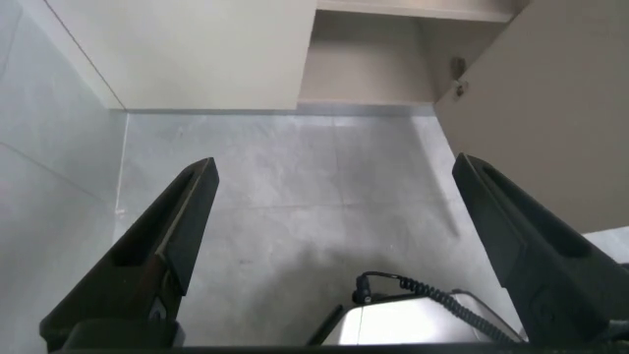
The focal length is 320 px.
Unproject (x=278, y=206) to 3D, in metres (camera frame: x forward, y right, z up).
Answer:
(0.815, -0.091, -0.064)

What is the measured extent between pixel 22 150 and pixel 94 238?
26.9 cm

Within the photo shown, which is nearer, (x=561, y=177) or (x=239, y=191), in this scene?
(x=561, y=177)

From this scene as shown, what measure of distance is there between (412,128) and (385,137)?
0.09 metres

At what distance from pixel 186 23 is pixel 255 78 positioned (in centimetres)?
17.7

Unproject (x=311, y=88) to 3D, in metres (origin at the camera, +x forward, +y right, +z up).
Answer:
(0.782, -0.008, 0.226)

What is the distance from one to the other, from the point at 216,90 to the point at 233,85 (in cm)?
4.2

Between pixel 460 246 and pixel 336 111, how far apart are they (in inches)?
19.67

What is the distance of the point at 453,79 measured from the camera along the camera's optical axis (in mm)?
754

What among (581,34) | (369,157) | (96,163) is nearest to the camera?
(581,34)

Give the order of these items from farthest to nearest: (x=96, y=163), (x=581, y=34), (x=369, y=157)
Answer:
(x=369, y=157)
(x=96, y=163)
(x=581, y=34)

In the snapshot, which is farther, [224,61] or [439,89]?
[439,89]

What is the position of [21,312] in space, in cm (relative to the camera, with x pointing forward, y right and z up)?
(45.4, -41.9, -18.8)

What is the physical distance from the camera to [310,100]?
0.78 m

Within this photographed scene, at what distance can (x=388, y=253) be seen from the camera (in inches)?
32.36

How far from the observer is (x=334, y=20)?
85.2cm

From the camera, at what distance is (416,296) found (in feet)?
1.84

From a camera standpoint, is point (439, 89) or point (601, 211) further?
point (439, 89)

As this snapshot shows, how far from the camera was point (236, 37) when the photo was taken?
0.55 metres

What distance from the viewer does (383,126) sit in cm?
93.5

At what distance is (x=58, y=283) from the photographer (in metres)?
0.54

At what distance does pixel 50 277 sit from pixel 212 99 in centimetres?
44.4

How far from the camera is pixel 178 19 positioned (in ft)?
1.64
